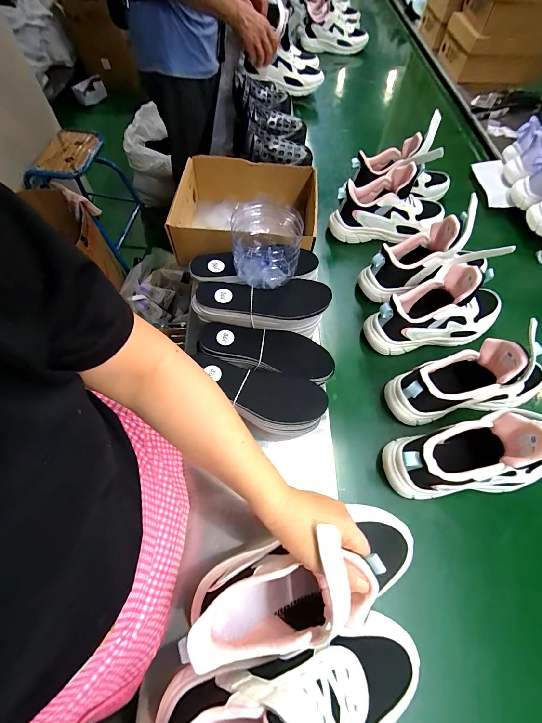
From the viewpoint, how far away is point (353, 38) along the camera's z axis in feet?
3.902

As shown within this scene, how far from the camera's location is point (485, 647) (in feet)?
1.306

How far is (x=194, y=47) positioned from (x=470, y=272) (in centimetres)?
102.6

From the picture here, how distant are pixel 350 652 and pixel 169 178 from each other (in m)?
1.869

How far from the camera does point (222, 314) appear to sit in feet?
1.557

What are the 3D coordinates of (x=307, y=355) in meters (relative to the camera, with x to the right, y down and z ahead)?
(0.056, -0.010, 0.475)

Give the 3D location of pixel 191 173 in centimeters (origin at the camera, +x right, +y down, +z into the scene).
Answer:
(-17.2, -40.5, 64.0)

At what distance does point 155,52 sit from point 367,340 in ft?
3.338

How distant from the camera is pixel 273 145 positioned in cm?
63.9

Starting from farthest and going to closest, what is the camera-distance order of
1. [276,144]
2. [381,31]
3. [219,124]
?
1. [381,31]
2. [219,124]
3. [276,144]

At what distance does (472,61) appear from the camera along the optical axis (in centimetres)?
110.2

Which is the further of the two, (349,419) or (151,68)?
(151,68)

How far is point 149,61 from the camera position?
0.872 m

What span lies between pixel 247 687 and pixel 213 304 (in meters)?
0.427

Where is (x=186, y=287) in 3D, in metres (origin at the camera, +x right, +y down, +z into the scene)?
(-0.343, -0.302, 1.229)

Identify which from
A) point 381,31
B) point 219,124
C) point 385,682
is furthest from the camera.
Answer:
point 381,31

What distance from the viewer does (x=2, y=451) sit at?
0.492 ft

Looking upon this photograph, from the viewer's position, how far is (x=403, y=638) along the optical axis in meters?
0.335

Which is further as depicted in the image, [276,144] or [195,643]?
[276,144]

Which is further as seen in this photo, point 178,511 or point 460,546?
point 460,546

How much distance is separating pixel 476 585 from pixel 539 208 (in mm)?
790

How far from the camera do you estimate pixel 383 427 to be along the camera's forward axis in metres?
0.505

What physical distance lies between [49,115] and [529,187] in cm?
184.7
